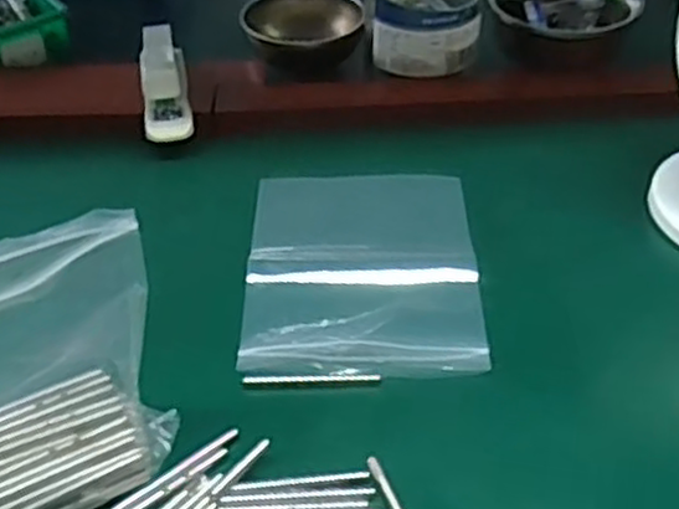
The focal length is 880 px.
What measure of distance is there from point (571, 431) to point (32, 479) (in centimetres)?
28.3

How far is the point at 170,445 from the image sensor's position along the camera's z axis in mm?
477

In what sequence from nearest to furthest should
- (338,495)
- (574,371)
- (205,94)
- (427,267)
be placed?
(338,495) < (574,371) < (427,267) < (205,94)

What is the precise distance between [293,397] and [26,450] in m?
0.145

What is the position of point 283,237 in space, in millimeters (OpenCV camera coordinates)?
(-39, -12, 607)

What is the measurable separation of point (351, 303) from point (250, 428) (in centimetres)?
11.6

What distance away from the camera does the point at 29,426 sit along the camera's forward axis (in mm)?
449

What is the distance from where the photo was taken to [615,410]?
49.5 cm

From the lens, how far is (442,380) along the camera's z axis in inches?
20.00

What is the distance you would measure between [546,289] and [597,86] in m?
0.285

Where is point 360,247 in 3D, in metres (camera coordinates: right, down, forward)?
(0.014, -0.005, 0.602)

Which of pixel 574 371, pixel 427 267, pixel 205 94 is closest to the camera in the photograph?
pixel 574 371

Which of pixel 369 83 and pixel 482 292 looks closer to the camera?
pixel 482 292

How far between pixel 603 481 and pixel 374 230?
0.763ft

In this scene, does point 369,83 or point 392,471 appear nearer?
point 392,471

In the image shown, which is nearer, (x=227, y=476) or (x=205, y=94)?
(x=227, y=476)

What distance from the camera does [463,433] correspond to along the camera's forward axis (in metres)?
0.483

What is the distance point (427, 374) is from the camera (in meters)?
0.512

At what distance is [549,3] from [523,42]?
0.185 feet

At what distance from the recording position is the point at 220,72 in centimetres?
73.5

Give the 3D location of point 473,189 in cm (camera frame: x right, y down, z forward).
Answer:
(10.2, -5.0, 67.2)

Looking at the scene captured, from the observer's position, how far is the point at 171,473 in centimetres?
45.9

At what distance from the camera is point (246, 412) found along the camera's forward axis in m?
0.493
